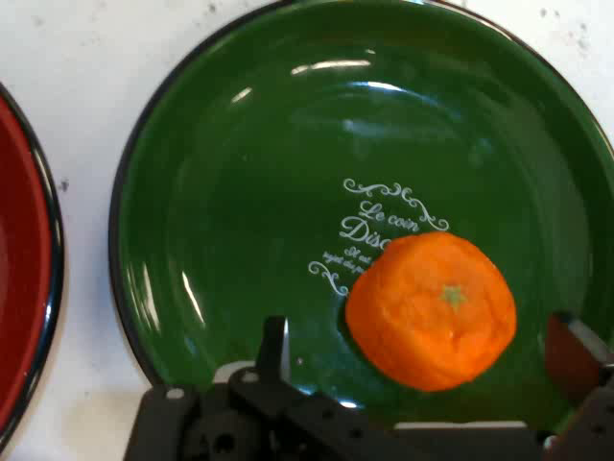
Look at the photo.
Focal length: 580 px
For the dark green plate located at column 240, row 192 versus the orange located at column 431, row 310, closer to the camera is the orange.
The spot at pixel column 524, row 90 appears at a camera distance of 27.7 cm.
Looking through the camera, the red plate located at column 18, row 288 is about 23.3 cm away.
Between the spot at pixel column 202, row 341 and the orange located at column 431, row 310, the distance is 9.5 cm.
